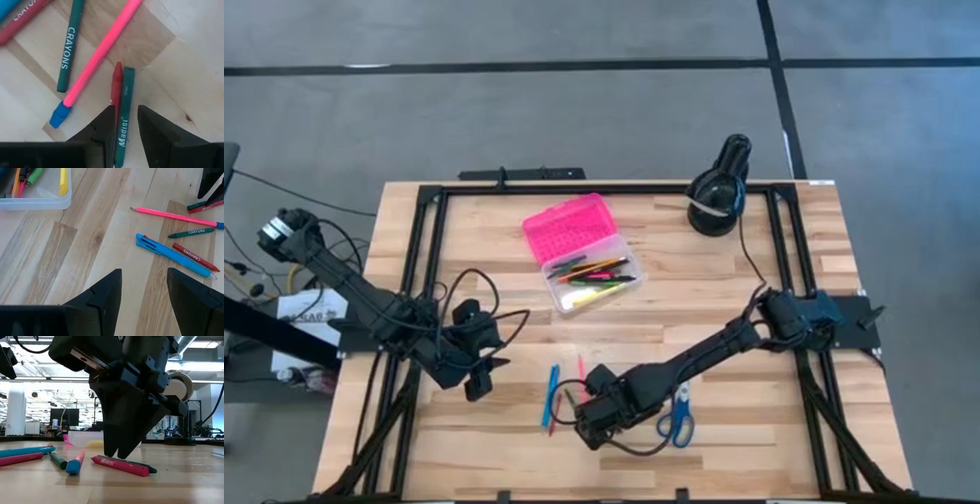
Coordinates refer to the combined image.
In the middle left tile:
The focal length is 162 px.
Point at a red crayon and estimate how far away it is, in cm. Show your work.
Position in the image: (195, 256)
Opposite edges: (172, 244), (218, 271)
Size in the image = sqrt((218 - 172)^2 + (271 - 244)^2) = 53 px
Physical size ≈ 8.9 cm
Depth = focal length * physical size / size in the image = 162 * 8.9 / 53 = 27.2 cm
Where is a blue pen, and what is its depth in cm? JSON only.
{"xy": [172, 252], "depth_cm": 25.9}
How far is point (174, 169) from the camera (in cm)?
32.6
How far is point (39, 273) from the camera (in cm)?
23.3
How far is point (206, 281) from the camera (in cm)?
26.2
